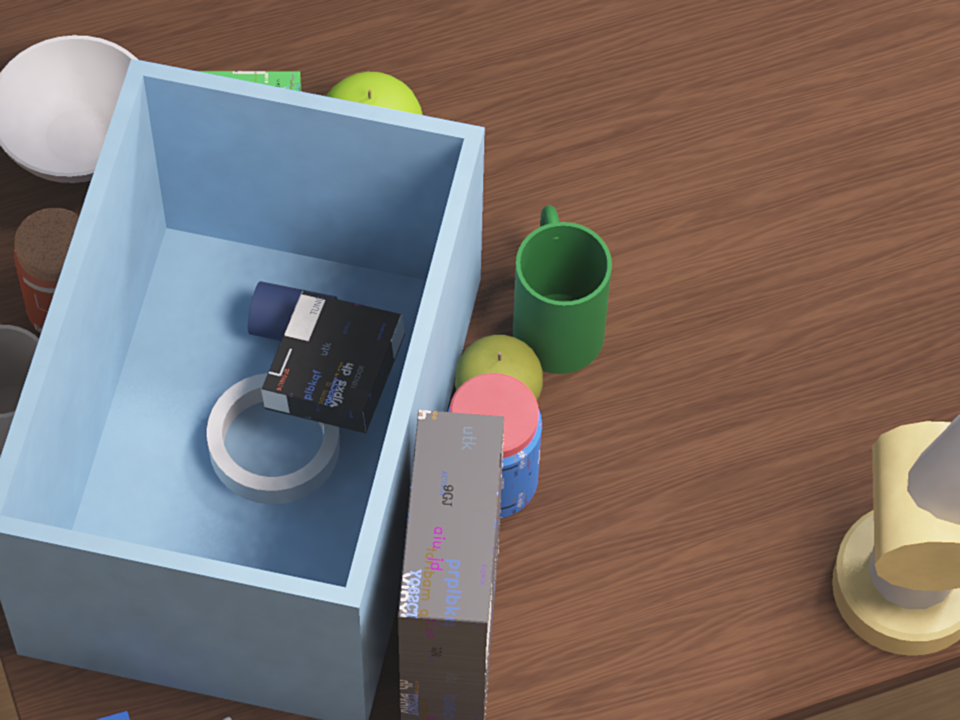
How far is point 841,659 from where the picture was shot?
7.356ft

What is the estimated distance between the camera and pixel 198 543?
227.6 cm

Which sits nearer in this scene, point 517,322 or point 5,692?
point 517,322

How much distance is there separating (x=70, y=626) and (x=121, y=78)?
494 millimetres

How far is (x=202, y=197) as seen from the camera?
2.346 meters

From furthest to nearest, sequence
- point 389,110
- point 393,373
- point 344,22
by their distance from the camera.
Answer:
point 344,22, point 393,373, point 389,110

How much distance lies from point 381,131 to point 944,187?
1.617 feet

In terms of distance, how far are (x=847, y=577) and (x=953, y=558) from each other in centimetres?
13.9

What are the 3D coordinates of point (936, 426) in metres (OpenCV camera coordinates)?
(0.315, 0.046, 2.128)

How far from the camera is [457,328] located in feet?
7.505

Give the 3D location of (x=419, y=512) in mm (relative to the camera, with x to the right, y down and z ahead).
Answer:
(-40, 102, 2053)

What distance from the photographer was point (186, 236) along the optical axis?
239.7cm

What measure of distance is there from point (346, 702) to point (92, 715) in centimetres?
18.9

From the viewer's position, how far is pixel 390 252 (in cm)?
235.6

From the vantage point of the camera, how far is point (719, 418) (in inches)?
91.84

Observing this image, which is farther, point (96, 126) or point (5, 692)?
point (5, 692)

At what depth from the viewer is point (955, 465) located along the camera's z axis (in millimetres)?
2049
